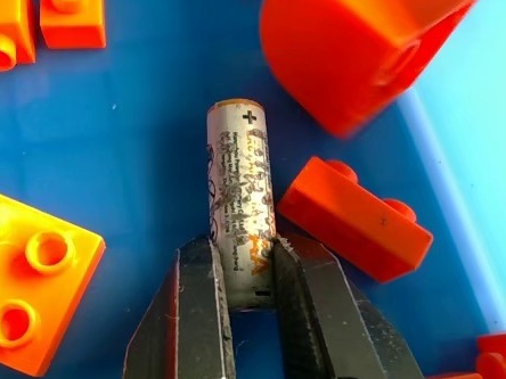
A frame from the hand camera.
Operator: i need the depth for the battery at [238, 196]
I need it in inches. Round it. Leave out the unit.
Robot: 4
